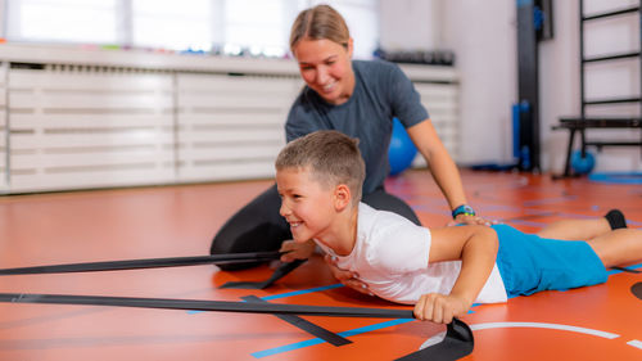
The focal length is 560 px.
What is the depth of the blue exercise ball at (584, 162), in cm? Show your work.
Opposite edges: (570, 162), (595, 162)
Actual span ≈ 21.3 cm
Apparent span = 595 − 570 = 25 px
Distance = focal length × actual span ÷ apparent span = 560 × 21.3 ÷ 25 = 477.1 cm
